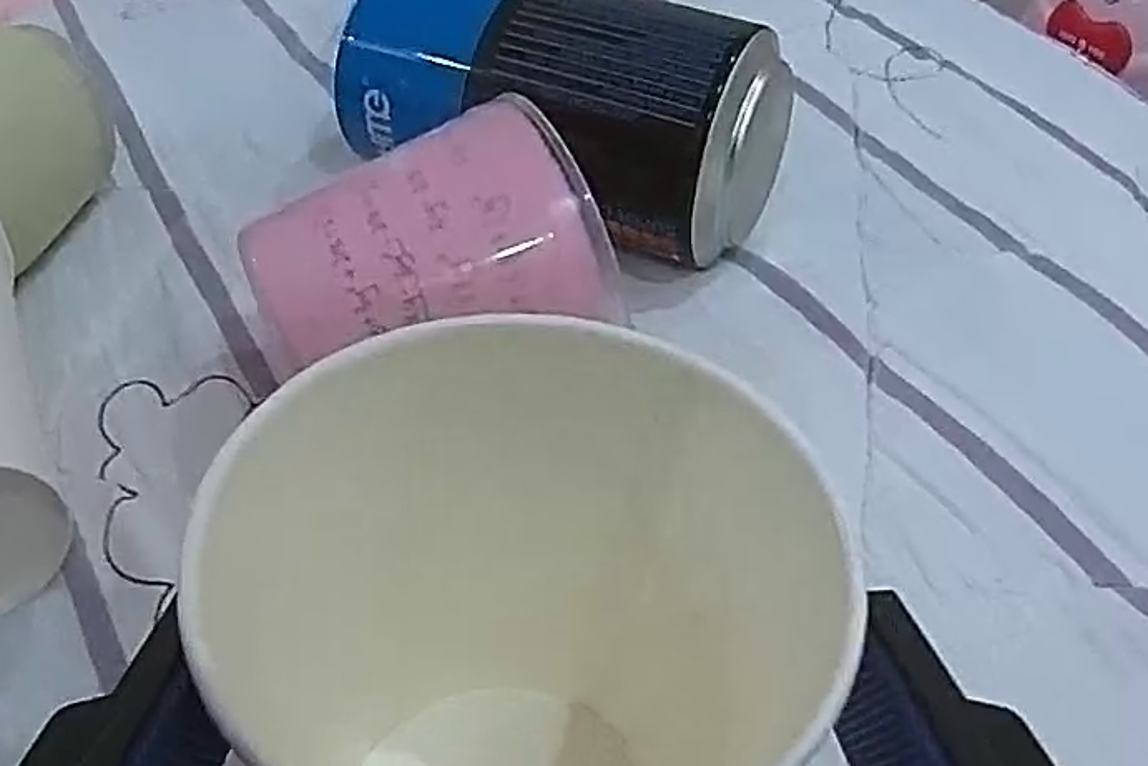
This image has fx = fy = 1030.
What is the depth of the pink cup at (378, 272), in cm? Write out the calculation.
Physical size ~ 6.8 cm
Opposite edges: (261, 313), (591, 199)
Size in pixels = sqrt((591 - 261)**2 + (313 - 199)**2) = 349 px
Depth = focal length * physical size / size in pixels = 1030 * 6.8 / 349 = 20.1 cm
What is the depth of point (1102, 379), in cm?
23.0
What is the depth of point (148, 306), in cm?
26.2
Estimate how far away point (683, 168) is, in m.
0.232
